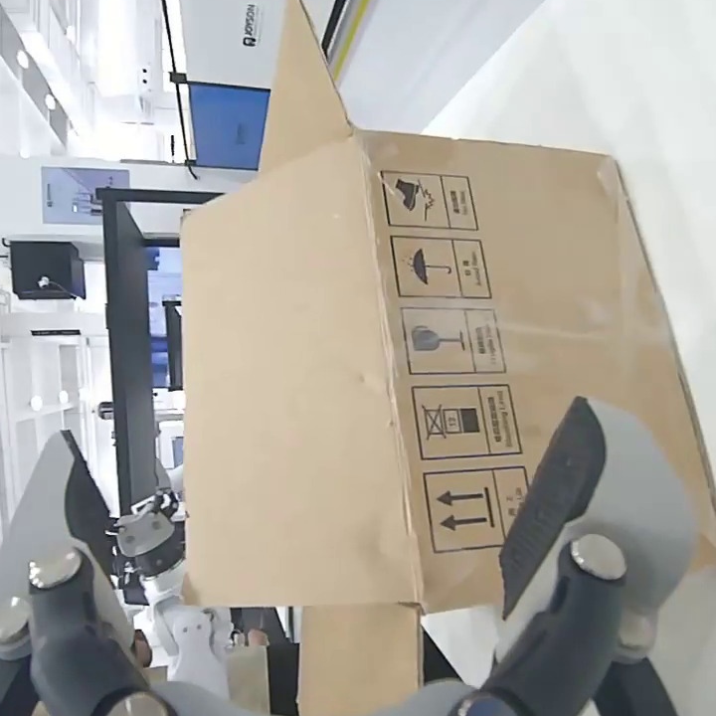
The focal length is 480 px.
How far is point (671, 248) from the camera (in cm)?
25.2
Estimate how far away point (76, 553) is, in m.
0.08
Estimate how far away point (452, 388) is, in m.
0.22
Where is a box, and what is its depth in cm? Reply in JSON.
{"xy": [396, 311], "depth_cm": 22.6}
